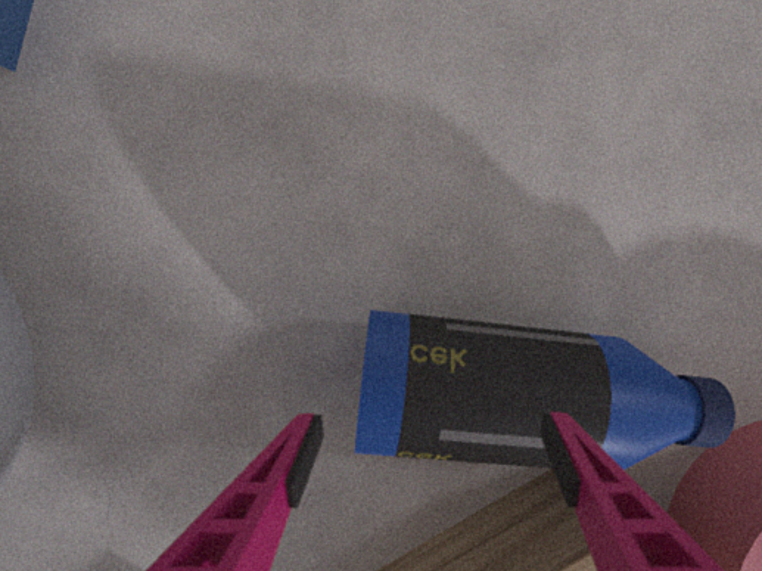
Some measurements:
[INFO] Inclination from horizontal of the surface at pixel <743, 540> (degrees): 89
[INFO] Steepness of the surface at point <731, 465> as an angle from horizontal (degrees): 90
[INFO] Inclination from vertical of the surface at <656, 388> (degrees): 48
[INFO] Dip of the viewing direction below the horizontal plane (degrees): 84
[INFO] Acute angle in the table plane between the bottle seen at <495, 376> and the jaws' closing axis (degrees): 8
